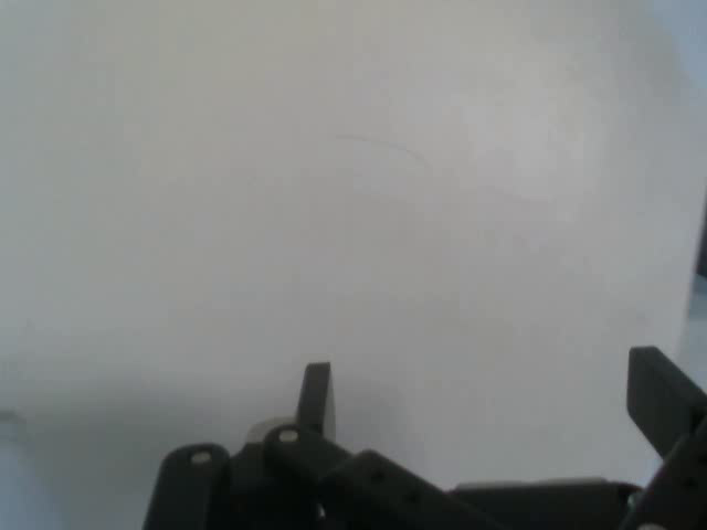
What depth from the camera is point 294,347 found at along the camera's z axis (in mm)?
314

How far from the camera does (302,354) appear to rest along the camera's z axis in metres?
0.315

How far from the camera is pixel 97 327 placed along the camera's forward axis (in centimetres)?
29.7

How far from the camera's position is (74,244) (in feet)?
0.960

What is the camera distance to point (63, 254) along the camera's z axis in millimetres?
292

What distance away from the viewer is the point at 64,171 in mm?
289

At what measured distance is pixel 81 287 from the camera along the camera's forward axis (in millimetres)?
295

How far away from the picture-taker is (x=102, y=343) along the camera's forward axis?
0.979ft
